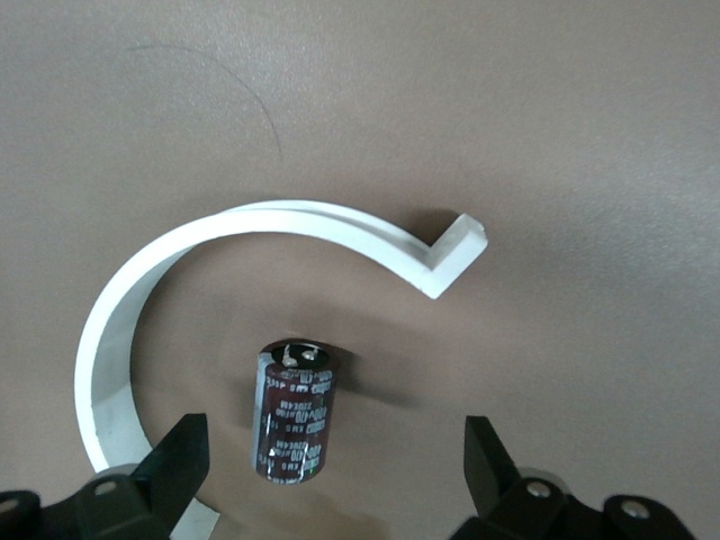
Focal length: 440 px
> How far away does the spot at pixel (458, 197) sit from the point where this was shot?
0.157 metres
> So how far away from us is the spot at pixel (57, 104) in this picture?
0.157 metres
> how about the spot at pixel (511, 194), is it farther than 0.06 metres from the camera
yes
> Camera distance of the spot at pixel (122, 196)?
0.165 metres
